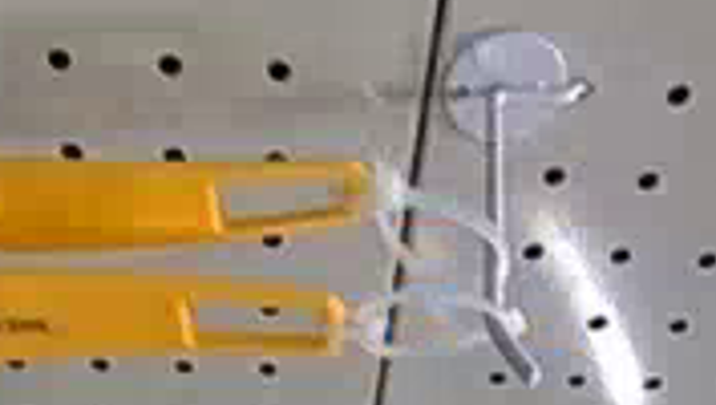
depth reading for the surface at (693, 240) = 28.1 centimetres.
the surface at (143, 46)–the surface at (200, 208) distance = 7.5 centimetres.
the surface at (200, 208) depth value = 17.6 centimetres.
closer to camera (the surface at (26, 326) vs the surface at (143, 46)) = The surface at (26, 326).
